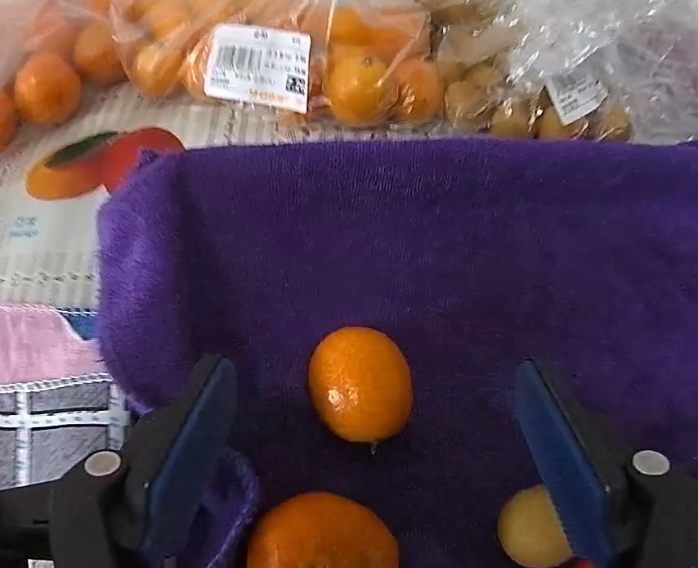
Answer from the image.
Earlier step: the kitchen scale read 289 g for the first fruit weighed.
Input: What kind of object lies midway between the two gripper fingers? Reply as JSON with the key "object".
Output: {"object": "small orange citrus fruit"}
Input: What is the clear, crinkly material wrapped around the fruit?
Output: It is transparent plastic bagging.
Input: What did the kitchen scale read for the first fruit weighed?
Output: 289 g
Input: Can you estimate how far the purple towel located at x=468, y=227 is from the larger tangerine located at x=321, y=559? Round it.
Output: Approx. 0.14 metres
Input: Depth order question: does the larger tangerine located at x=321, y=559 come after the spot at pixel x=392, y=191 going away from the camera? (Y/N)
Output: N
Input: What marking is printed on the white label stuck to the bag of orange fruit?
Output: The label has a black barcode printed on it, along with some text and a small square code.
